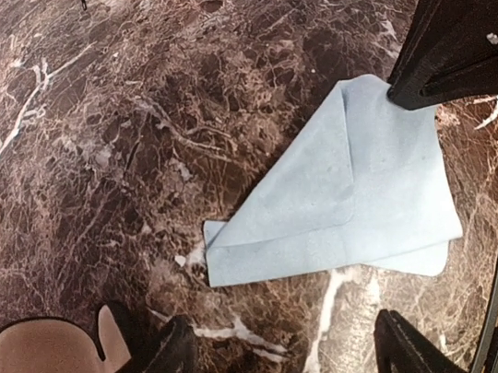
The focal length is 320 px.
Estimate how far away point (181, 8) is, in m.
0.212
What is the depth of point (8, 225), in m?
0.144
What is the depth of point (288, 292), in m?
0.147
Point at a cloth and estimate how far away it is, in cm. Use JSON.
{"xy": [357, 193], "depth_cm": 16.5}
